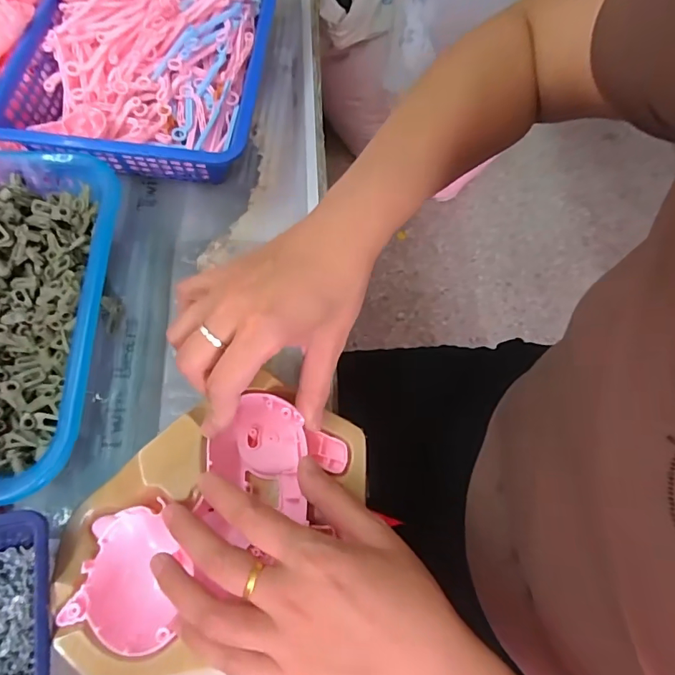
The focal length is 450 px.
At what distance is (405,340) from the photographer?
116.1 cm

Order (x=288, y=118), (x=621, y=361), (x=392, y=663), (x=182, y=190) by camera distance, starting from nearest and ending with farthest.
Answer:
(x=392, y=663) → (x=621, y=361) → (x=182, y=190) → (x=288, y=118)

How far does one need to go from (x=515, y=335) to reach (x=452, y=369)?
0.699 m

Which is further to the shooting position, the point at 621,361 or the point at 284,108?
the point at 284,108

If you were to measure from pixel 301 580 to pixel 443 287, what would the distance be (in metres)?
1.077

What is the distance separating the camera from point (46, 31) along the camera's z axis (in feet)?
1.265

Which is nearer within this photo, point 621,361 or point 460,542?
point 621,361

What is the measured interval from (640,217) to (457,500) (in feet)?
4.269

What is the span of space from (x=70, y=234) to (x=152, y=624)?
0.274 meters

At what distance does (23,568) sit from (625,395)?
0.348 m

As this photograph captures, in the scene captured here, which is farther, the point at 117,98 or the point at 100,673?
the point at 117,98

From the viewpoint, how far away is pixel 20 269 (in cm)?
32.3

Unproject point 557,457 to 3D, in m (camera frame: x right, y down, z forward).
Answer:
(0.128, 0.071, 0.287)

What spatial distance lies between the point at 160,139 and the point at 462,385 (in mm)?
420

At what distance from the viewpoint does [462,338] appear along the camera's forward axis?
1.177 m

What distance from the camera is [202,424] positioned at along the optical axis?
0.270 m

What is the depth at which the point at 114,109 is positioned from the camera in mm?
390

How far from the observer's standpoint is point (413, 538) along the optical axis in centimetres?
51.9

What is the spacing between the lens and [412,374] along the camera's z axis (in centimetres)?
56.4

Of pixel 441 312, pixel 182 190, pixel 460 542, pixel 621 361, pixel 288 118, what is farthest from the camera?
pixel 441 312

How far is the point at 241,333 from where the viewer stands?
233mm

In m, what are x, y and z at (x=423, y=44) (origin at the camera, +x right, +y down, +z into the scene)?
(0.190, -0.687, 1.089)

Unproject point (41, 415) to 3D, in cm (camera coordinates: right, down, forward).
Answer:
(-19.9, 5.2, 28.1)
